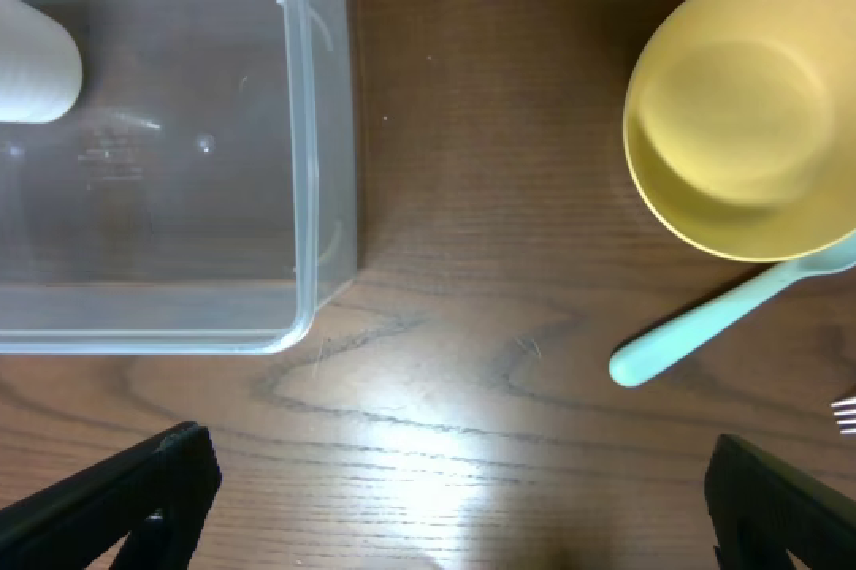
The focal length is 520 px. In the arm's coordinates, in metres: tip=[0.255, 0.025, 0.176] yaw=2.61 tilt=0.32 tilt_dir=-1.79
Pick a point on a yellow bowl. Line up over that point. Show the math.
Yellow bowl: pixel (780, 92)
Going straight down, the gripper lands at: (490, 305)
Offset right in the picture ≈ 0.138 m
Offset up in the picture ≈ 0.109 m
Picture right, in the arm's axes = (cos(yaw), sin(yaw)) = (cos(2.61), sin(2.61)) = (-0.862, 0.507)
Picture up, in the arm's axes = (-sin(yaw), cos(yaw)) = (-0.507, -0.862)
Move = offset right · picture right + offset up · picture up = 0.138 · (-0.862, 0.507) + 0.109 · (-0.507, -0.862) = (-0.174, -0.024) m
Target = tip + move = (0.255, 0.025) + (-0.174, -0.024) = (0.081, 0.001) m
Distance to move = √((-0.174)² + (-0.024)²) = 0.176 m
Lined up already (within 0.02 m)? 0.176 ≥ 0.02, so no
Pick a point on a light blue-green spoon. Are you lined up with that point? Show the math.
Light blue-green spoon: pixel (668, 342)
Going straight down, the gripper lands at: (490, 305)
Offset right in the picture ≈ 0.093 m
Offset up in the picture ≈ -0.017 m
Picture right, in the arm's axes = (cos(yaw), sin(yaw)) = (cos(2.61), sin(2.61)) = (-0.862, 0.507)
Picture up, in the arm's axes = (-sin(yaw), cos(yaw)) = (-0.507, -0.862)
Move = offset right · picture right + offset up · picture up = 0.093 · (-0.862, 0.507) + (-0.017) · (-0.507, -0.862) = (-0.072, 0.062) m
Target = tip + move = (0.255, 0.025) + (-0.072, 0.062) = (0.183, 0.087) m
Distance to move = √((-0.072)² + 0.062²) = 0.095 m
Lined up (within 0.02 m)? 0.095 ≥ 0.02, so no
